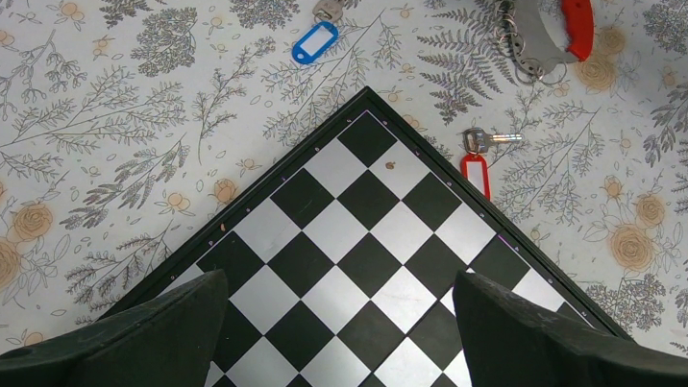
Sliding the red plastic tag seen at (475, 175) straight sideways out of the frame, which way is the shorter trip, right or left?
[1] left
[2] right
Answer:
2
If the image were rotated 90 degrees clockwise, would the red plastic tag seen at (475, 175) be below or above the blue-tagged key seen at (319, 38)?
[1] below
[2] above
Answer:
1
